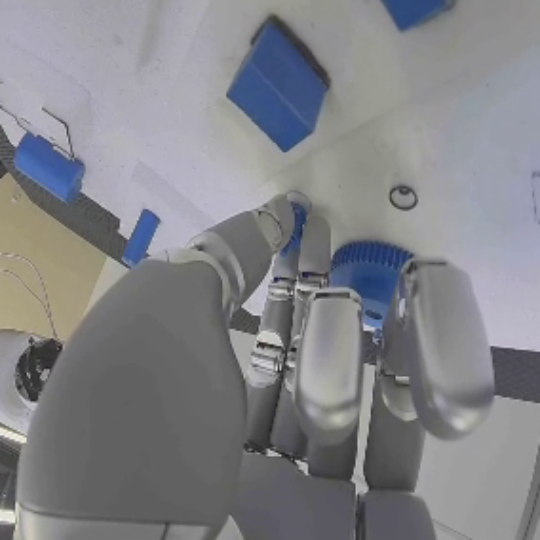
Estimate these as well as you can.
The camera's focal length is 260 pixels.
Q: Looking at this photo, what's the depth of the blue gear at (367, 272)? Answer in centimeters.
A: 12.6 cm.
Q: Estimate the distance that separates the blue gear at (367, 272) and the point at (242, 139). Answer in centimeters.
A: 7.7 cm.
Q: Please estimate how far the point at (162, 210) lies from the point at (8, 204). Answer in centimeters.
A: 180.4 cm.
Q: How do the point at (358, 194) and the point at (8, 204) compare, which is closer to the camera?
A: The point at (358, 194).
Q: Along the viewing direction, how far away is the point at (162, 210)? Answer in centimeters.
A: 16.8 cm.
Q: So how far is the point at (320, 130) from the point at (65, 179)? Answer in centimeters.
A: 20.4 cm.
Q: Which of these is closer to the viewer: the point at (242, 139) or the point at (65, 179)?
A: The point at (242, 139).
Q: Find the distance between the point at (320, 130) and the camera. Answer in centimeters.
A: 8.0 cm.
